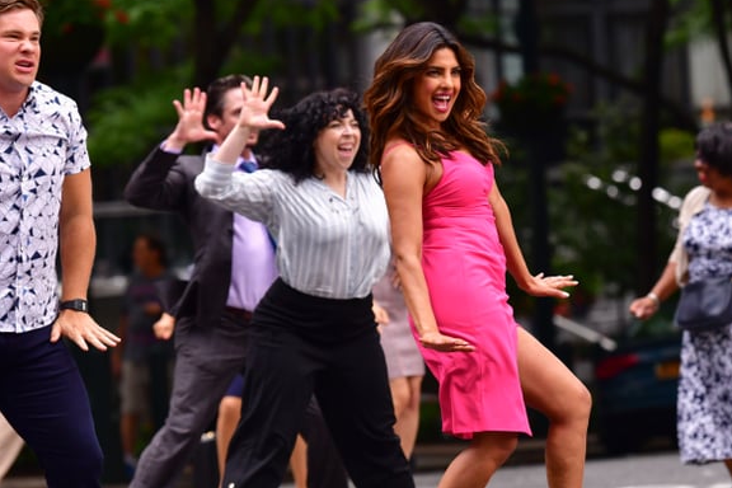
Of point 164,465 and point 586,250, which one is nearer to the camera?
point 164,465

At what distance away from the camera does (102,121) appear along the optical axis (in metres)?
63.3

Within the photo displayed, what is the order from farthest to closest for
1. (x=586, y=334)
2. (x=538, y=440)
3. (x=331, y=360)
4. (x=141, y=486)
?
(x=586, y=334) > (x=538, y=440) > (x=141, y=486) > (x=331, y=360)

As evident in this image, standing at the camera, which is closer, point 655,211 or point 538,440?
point 538,440

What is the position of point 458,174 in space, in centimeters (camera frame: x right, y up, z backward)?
(28, 21, -1437)

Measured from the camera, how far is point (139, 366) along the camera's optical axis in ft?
119

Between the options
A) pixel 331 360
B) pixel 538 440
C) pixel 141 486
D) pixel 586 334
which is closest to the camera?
pixel 331 360

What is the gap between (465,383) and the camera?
557 inches

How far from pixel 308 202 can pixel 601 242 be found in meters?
47.1

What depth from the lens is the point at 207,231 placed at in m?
19.7

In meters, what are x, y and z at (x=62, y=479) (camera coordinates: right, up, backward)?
(-0.88, -0.69, -13.82)

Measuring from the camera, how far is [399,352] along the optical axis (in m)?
23.1

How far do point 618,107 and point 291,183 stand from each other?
62214 millimetres

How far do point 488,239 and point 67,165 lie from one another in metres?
1.34

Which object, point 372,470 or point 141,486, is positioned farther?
point 141,486

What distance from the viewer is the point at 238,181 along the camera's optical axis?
16109 mm

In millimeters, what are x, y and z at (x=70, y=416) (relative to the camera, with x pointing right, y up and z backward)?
(-857, -499, -13793)

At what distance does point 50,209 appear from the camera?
13.8 m

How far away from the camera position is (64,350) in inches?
548

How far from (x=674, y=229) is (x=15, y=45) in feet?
165

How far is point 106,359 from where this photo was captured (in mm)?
35453

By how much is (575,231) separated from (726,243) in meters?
41.2

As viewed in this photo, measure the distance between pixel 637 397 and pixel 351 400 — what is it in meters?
22.5
